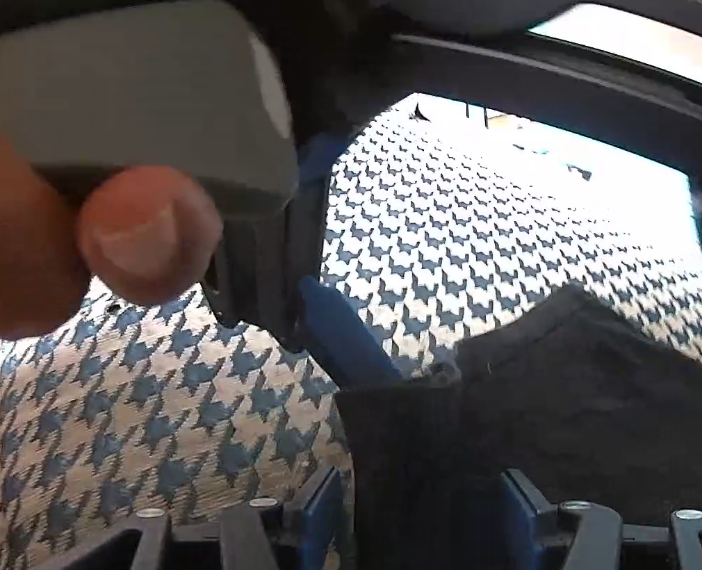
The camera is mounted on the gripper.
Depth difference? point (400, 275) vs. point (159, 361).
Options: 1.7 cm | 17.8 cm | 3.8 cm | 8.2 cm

8.2 cm

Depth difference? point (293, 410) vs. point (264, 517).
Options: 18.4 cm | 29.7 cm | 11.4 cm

11.4 cm

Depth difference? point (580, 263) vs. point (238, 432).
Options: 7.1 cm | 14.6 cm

14.6 cm

